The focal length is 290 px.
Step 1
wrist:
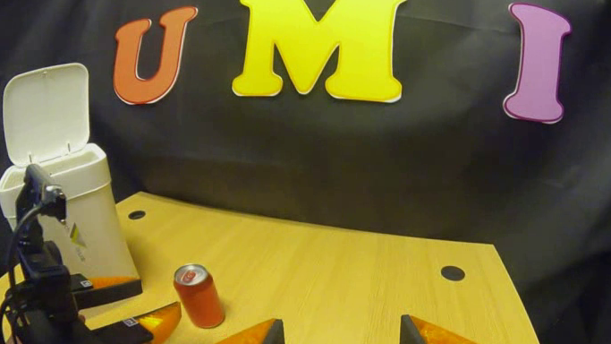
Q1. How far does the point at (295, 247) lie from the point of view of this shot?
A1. Roughly 61.8 centimeters.

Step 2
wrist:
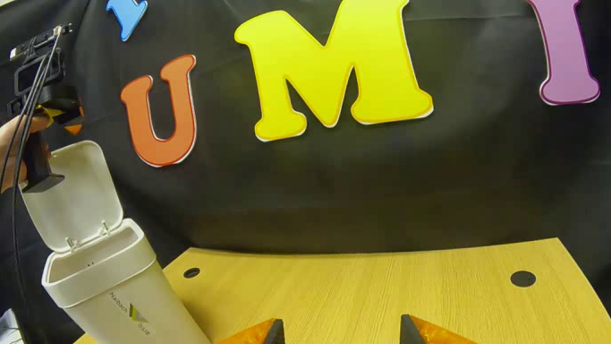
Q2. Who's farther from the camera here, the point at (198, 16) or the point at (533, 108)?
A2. The point at (198, 16).

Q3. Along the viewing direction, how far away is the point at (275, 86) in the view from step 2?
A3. Roughly 53.6 centimeters.

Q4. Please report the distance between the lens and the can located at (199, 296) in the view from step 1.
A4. Roughly 35.1 centimeters.

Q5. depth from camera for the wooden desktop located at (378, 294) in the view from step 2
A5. Roughly 50.7 centimeters.

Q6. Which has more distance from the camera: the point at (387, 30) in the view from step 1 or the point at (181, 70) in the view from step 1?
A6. The point at (181, 70) in the view from step 1.

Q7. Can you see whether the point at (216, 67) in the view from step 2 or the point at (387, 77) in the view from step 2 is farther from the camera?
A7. The point at (216, 67) in the view from step 2.

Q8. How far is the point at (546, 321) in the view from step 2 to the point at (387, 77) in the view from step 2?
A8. Roughly 56.1 centimeters.

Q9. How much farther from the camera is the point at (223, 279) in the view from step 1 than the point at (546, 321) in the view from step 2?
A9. 21.7 centimeters.

